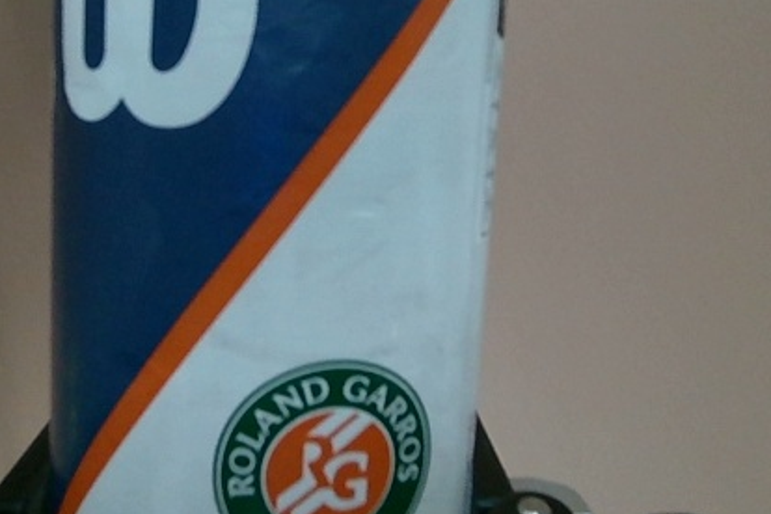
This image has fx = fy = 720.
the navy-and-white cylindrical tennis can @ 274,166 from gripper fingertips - 9.4 centimeters.
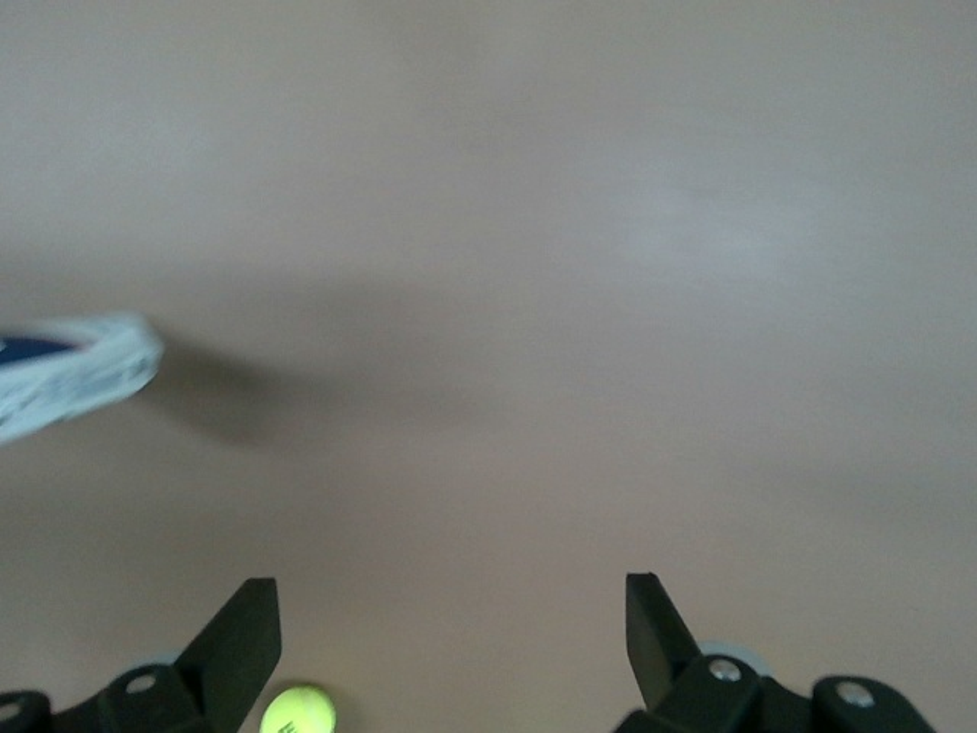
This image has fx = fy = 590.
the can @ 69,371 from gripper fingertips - 34.5 centimeters.
